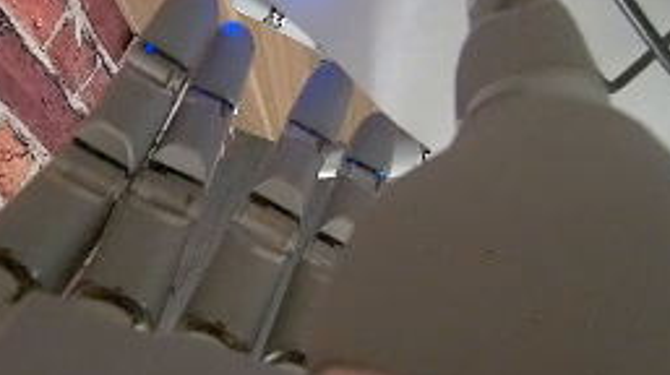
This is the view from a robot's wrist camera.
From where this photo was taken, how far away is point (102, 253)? 9.3 cm
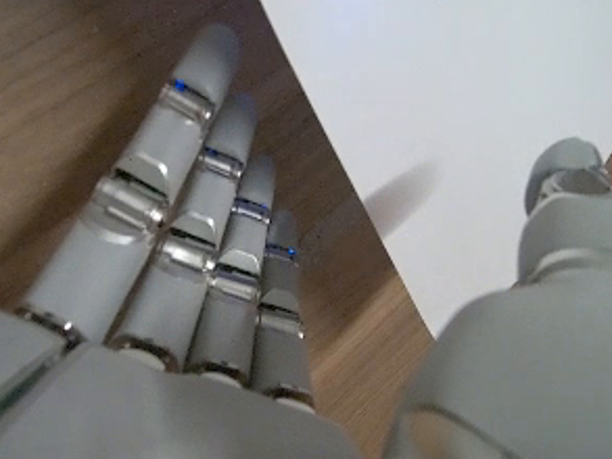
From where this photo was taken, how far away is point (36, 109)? 15.3 cm
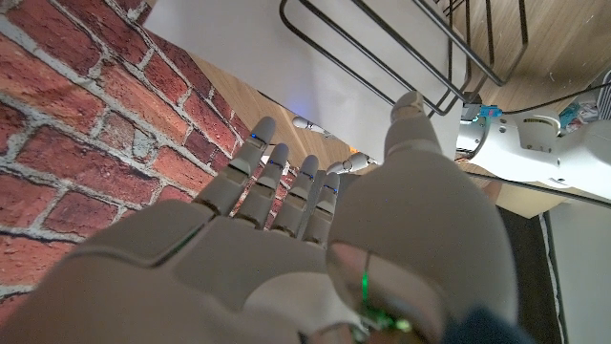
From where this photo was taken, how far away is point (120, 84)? 37.2 cm
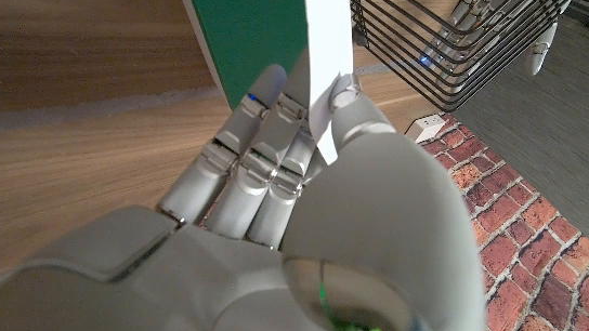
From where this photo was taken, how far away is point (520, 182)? 85.7 cm
